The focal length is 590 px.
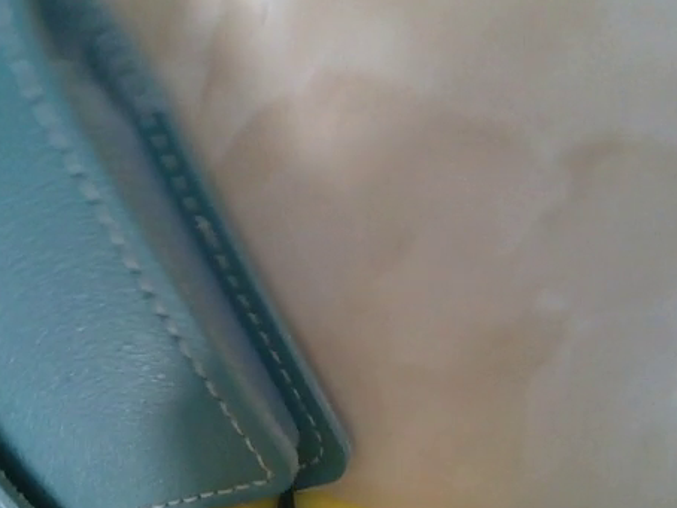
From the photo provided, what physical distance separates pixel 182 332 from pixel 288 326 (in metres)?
0.021

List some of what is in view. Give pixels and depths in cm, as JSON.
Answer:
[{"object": "card holder", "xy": [2, 277], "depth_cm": 6.9}]

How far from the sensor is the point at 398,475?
3.44 inches

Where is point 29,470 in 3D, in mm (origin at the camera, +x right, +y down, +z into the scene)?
(-45, 31, 79)

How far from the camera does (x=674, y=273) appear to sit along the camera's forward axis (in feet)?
0.234

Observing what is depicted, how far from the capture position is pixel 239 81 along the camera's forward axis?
0.077 metres

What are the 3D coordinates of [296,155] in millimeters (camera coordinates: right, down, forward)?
(-6, -13, 78)

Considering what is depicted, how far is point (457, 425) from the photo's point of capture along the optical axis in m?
0.083

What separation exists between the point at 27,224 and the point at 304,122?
0.036m

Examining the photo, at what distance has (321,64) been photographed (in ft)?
0.243

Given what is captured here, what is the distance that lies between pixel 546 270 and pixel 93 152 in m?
0.055

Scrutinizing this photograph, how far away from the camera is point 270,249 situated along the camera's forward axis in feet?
0.271

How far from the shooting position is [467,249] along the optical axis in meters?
0.076

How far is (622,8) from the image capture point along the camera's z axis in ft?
0.215

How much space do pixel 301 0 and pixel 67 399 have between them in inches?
2.31
